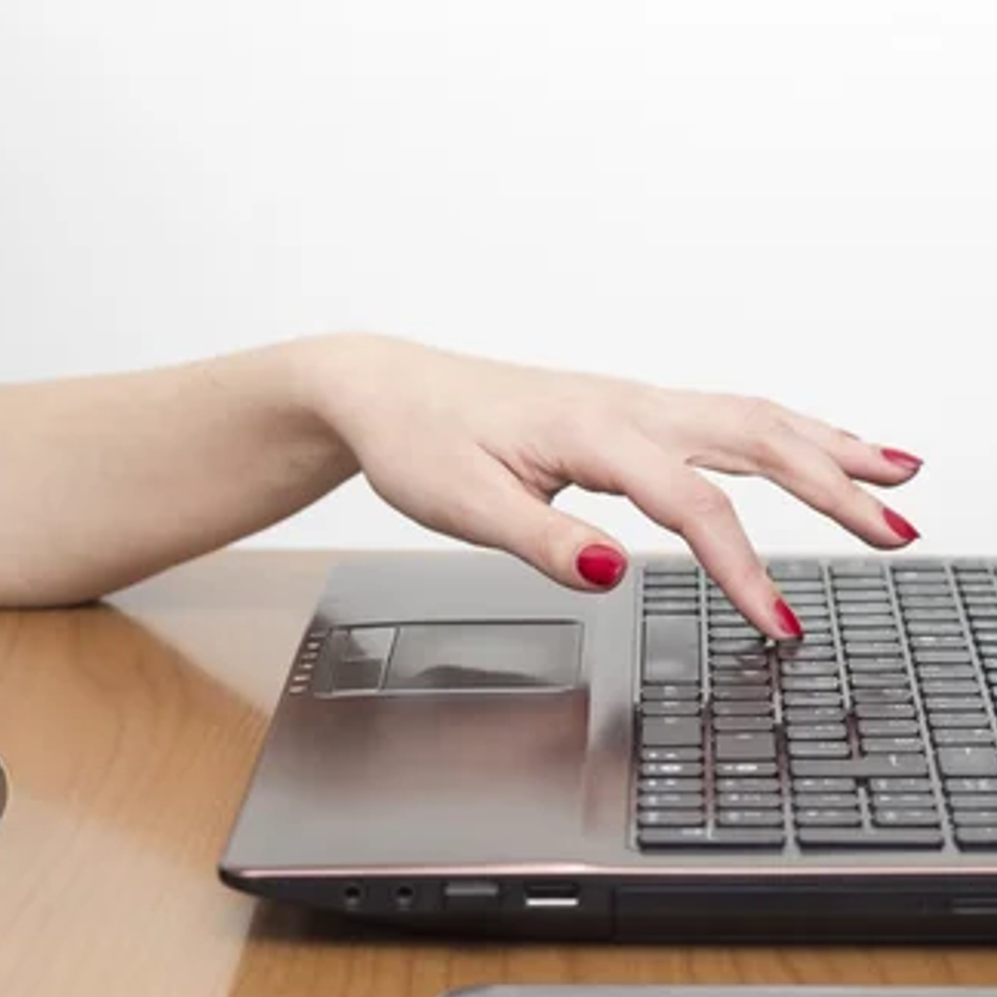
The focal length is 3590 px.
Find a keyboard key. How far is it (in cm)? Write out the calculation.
Position in the image: (869, 838)
Endpoints: (798, 838), (943, 838)
Apparent span = 943 - 798 = 145 px
True span ≈ 3.3 cm
Depth = focal length × true span / apparent span = 3590 × 3.3 / 145 = 81.7 cm
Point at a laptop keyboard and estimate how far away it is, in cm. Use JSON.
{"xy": [844, 718], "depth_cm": 87.8}
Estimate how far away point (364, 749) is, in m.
0.87
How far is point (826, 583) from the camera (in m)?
0.98
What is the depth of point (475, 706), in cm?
89.5
